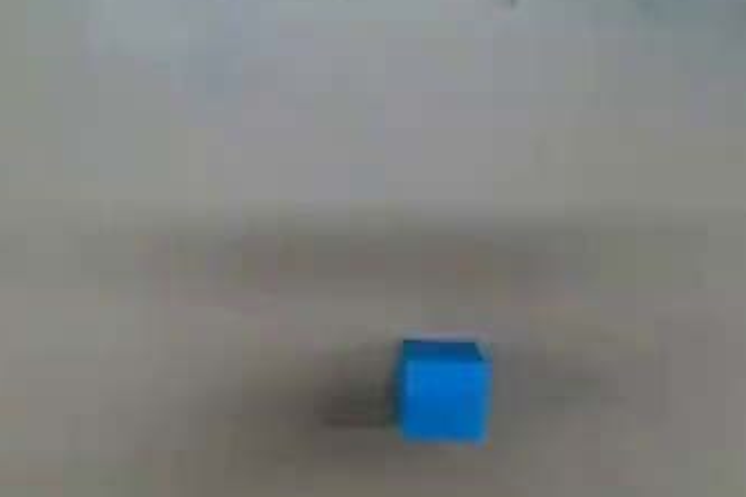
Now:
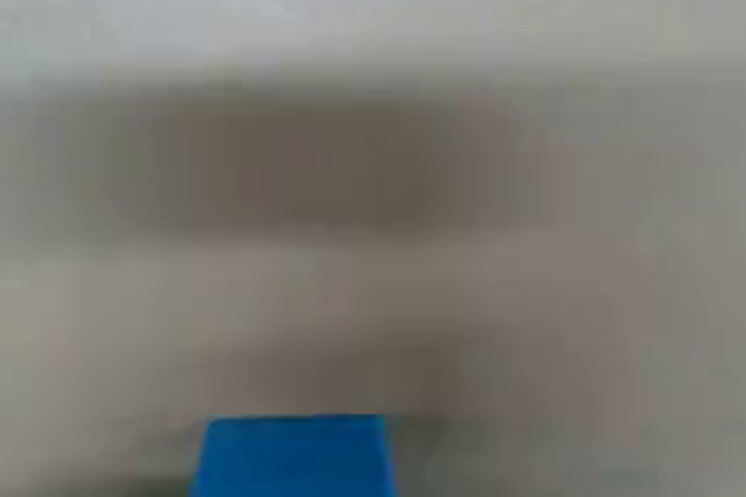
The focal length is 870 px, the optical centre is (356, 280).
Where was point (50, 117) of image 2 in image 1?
[360, 198]
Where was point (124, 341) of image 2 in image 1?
[375, 292]
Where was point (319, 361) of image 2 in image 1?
[455, 308]
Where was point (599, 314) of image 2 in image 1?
[575, 297]
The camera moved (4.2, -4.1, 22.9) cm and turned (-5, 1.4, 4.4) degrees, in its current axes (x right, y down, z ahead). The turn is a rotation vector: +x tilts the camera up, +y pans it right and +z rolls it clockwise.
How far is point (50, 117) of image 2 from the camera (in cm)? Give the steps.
Same point in image 1: (360, 198)
Lens distortion: small
Without the rotation = (360, 198) rotated by (5, -1.4, -4.4) degrees = (329, 121)
Shift in x = 329 - 50 = 279 px
Pixels from centre = 329 - 356 = -27 px
Depth = (focal length × move right - pixels from centre × move ahead) / shift = (870 × 4.2 - (-27) × 22.9) / 279 = (3654 - (-618.3)) / 279 = 4272.3 / 279 = 15.3 cm
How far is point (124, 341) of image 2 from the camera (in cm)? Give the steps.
Same point in image 1: (375, 292)
Lens distortion: small
Without the rotation = (375, 292) rotated by (5, -1.4, -4.4) degrees = (352, 215)
Shift in x = 352 - 124 = 228 px
Pixels from centre = 352 - 356 = -4 px
Depth = (focal length × move right - pixels from centre × move ahead) / shift = (870 × 4.2 - (-4) × 22.9) / 228 = (3654 - (-91.6)) / 228 = 3745.6 / 228 = 16.4 cm
